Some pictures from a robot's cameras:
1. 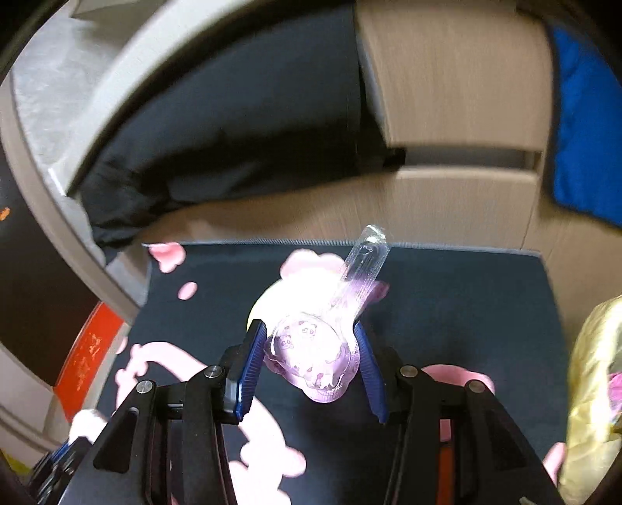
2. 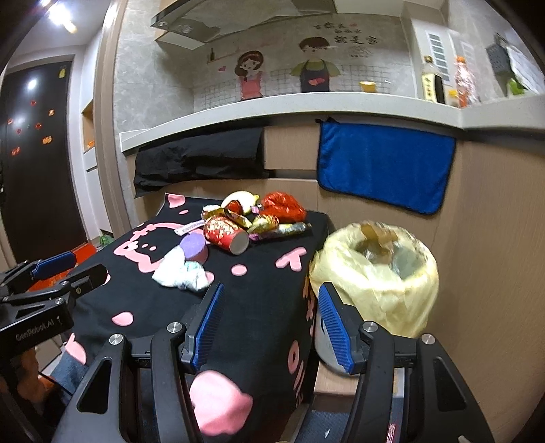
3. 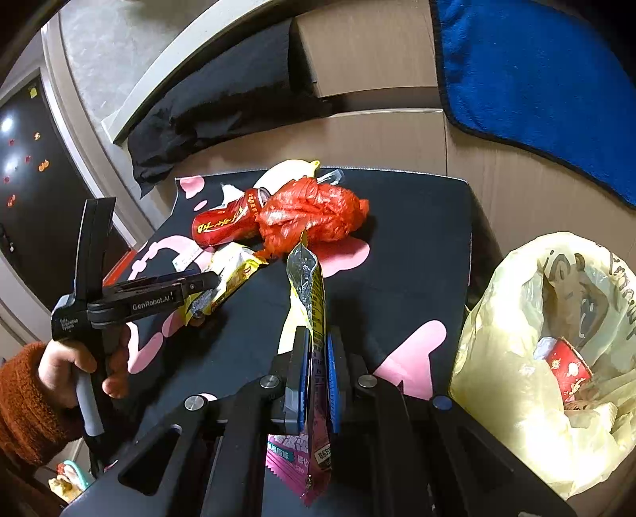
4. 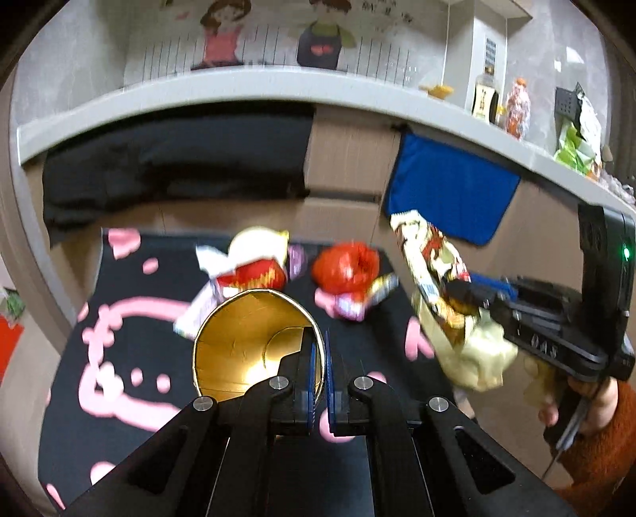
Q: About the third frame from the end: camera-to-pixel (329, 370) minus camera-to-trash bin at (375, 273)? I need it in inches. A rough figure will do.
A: 5 in
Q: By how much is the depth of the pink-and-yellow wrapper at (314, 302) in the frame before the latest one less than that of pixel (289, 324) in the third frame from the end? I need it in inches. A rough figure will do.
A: 6 in
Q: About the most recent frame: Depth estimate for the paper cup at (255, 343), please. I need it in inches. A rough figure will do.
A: 6 in
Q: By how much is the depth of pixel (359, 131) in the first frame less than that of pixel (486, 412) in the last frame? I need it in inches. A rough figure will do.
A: 14 in
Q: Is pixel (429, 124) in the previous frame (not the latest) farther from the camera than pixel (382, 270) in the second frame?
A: no
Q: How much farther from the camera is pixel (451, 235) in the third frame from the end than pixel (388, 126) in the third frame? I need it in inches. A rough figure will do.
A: 7 in
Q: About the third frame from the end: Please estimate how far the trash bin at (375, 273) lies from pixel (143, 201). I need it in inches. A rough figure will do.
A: 41 in
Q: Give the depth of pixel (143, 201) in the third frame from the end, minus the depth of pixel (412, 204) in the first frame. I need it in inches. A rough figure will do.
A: 27 in
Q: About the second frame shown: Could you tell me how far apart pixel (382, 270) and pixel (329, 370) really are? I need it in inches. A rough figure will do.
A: 12 in
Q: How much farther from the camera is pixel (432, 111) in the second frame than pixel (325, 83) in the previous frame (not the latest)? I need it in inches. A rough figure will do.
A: 3 in
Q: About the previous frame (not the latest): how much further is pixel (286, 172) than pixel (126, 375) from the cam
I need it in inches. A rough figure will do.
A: 7 in
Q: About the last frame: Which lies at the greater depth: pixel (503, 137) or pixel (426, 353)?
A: pixel (503, 137)
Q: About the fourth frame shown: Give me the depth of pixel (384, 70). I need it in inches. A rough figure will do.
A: 28 in
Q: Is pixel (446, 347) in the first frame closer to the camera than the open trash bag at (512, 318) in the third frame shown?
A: no
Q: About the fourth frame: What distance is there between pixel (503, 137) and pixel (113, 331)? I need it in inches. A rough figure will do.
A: 32 in
